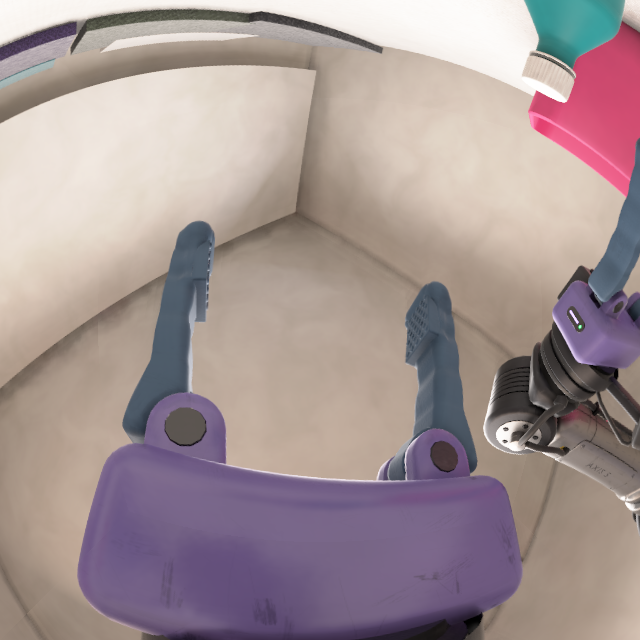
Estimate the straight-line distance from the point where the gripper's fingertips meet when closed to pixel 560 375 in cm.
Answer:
17.6

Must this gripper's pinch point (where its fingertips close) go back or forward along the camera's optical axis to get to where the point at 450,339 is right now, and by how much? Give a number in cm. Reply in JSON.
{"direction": "back", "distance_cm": 2.5}

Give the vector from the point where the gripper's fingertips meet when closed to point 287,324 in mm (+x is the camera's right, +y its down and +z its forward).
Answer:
(-210, 52, 1692)

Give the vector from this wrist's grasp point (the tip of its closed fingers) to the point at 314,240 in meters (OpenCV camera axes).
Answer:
(-0.049, -0.695, 2.350)

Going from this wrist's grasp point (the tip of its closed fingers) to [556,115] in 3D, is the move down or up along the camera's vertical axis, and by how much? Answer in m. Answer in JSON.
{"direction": "up", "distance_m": 0.172}

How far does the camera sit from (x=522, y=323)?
1776 millimetres

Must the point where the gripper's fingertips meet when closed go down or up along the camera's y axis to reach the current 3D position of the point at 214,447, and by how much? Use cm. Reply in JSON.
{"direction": "down", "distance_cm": 4.9}

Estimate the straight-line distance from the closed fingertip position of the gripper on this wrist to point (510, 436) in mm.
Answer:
202

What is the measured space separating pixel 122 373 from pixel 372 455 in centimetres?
150.7

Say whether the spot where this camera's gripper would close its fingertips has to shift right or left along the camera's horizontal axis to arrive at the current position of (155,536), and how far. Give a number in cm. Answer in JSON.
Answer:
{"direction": "left", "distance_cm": 2.3}

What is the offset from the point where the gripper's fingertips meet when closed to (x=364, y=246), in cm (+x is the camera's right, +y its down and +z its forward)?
(40.0, -63.8, 232.7)

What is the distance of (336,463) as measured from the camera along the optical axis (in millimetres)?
1304

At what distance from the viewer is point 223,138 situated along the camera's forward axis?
58.43 inches

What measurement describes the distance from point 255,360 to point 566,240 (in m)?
2.113

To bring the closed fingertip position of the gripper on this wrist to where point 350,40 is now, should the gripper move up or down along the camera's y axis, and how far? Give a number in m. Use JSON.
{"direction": "up", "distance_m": 1.059}

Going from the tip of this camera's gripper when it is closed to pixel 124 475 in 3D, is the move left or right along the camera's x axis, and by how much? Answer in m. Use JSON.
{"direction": "left", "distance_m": 0.030}

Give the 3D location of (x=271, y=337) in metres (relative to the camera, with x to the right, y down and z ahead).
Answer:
(-0.302, 0.109, 1.740)

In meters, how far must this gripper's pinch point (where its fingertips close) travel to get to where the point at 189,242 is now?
0.061

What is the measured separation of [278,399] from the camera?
4.873 feet

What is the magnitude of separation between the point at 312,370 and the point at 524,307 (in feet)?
5.258
